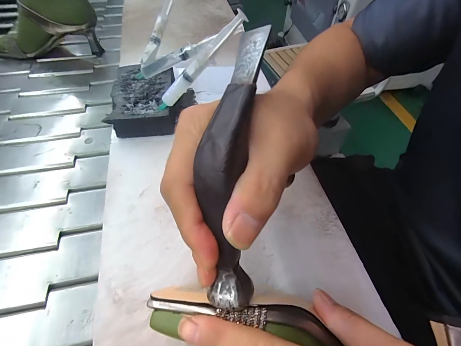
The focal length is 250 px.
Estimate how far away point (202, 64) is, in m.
0.28
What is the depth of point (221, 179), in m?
0.13
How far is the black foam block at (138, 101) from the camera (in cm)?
36.0
